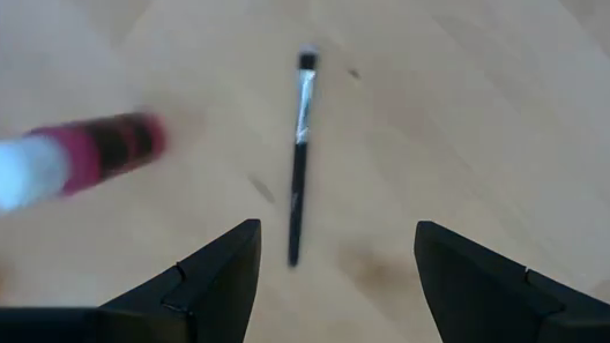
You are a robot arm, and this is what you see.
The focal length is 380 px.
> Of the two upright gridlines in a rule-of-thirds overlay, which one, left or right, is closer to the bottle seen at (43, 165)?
left
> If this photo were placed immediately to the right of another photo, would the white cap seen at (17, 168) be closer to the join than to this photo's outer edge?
yes
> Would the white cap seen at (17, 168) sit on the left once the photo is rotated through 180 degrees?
no
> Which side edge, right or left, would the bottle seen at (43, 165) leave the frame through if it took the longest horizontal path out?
right
